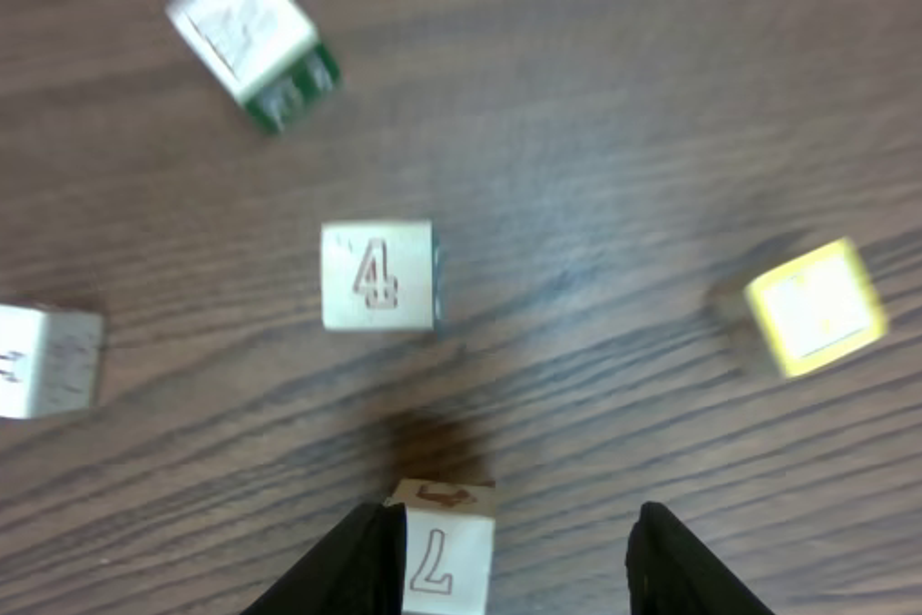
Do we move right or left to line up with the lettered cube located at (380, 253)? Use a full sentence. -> From the hand's current position, the lettered cube located at (380, 253) is to the left.
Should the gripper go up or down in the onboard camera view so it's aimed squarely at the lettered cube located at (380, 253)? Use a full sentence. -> For the jaws to point directly at the lettered cube located at (380, 253), the camera frame direction is up.
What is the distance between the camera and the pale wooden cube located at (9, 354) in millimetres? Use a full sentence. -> The pale wooden cube located at (9, 354) is at a depth of 163 millimetres.
